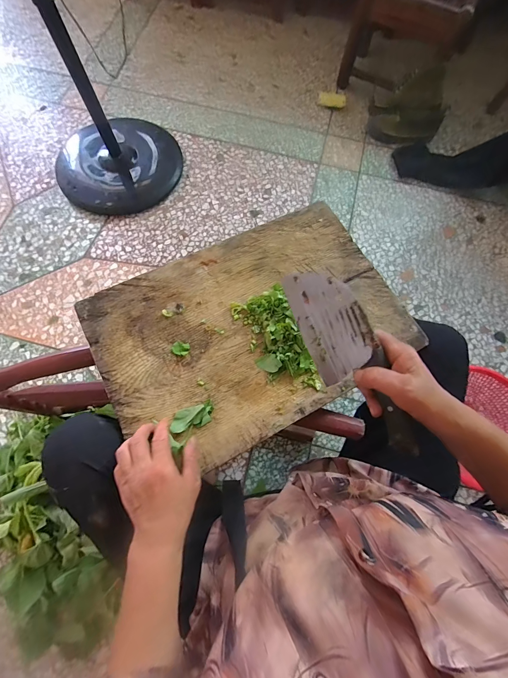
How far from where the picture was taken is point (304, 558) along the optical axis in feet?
0.834

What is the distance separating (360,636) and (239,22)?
6.246ft

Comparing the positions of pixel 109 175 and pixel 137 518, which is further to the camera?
pixel 109 175

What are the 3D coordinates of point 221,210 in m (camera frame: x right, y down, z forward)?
(-0.111, -0.440, 1.040)

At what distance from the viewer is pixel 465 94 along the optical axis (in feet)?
3.702

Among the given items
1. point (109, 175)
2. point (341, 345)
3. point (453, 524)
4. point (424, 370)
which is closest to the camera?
point (453, 524)

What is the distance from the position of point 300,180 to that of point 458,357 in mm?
841

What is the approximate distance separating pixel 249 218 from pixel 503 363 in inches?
35.15

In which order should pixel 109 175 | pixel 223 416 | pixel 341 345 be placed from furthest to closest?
pixel 109 175
pixel 223 416
pixel 341 345

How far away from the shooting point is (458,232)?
3.297 feet

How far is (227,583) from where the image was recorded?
35.0cm

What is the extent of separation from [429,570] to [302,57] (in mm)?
1680

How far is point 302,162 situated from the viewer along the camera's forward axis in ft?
3.625

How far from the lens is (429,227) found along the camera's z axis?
1014mm

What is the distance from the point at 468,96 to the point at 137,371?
4.954 ft

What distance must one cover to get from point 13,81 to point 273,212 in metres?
1.150

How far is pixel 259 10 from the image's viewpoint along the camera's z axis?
1.333 metres

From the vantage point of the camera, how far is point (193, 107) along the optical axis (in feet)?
3.820

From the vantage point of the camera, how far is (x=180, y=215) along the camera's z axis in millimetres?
1028

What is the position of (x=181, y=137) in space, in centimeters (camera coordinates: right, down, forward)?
(-26.7, -74.1, 112.1)

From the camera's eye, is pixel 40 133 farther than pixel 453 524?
Yes

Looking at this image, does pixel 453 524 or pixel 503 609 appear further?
pixel 453 524

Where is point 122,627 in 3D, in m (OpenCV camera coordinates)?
(-0.129, 0.284, 0.300)
